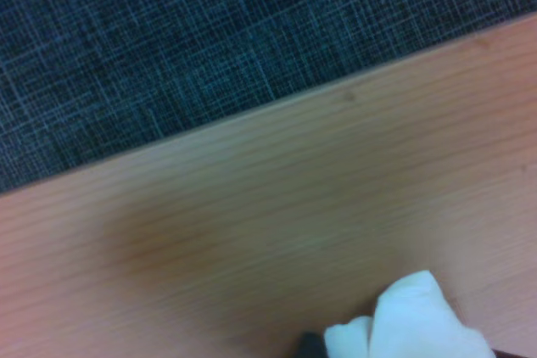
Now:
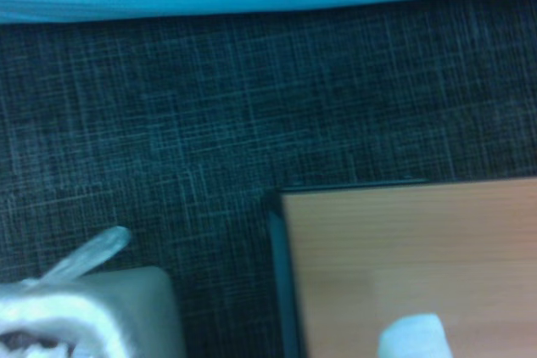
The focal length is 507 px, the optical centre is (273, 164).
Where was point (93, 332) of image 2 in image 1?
out of view
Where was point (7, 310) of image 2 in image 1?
out of view
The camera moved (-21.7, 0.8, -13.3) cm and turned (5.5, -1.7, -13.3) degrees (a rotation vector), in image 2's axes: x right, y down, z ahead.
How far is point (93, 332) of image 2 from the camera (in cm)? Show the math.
In image 1: out of view, so can't triangulate
Depth by eye ≈ 35.4 cm
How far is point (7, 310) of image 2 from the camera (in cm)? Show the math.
In image 1: out of view, so can't triangulate
Depth by eye ≈ 35.8 cm
